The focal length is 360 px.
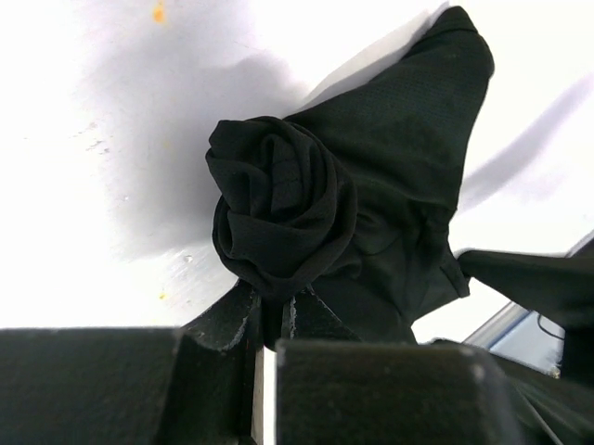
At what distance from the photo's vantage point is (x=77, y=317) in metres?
0.143

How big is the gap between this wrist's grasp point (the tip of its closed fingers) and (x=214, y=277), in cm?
3.7

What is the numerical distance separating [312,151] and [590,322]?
0.589ft

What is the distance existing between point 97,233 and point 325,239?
0.081m

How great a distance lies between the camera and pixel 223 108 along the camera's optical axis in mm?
126

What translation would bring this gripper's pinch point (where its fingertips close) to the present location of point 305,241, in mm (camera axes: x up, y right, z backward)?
(13, 9, 38)

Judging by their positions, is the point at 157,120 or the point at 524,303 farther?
the point at 524,303

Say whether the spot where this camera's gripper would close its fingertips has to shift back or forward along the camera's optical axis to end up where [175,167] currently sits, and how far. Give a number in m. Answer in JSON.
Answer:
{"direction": "back", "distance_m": 0.020}

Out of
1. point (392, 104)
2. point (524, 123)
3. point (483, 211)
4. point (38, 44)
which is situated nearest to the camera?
point (38, 44)

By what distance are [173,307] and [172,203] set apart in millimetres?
54

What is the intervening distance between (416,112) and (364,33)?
0.129 ft

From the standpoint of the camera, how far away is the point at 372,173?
0.163m

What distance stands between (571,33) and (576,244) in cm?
29.9

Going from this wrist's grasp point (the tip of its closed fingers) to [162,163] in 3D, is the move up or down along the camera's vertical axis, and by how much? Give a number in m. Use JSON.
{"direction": "up", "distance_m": 0.039}

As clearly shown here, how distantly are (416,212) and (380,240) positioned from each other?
24 mm

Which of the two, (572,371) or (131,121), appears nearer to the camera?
(131,121)

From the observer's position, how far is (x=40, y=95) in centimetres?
9.9

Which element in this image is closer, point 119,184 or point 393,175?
point 119,184

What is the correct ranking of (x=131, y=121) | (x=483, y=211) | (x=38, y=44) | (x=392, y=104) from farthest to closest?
(x=483, y=211)
(x=392, y=104)
(x=131, y=121)
(x=38, y=44)

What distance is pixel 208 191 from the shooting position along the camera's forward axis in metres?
0.141

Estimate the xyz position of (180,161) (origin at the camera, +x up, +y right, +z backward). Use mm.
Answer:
(23, -41, -129)

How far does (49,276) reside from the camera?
0.128 metres

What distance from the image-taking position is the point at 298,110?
142 millimetres

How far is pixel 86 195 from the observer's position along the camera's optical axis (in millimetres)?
119

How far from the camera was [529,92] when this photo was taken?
8.27 inches

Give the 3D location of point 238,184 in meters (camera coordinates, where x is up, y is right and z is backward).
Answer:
(0.013, -0.018, -0.113)

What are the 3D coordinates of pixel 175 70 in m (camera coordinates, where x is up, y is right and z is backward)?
(0.048, -0.037, -0.112)
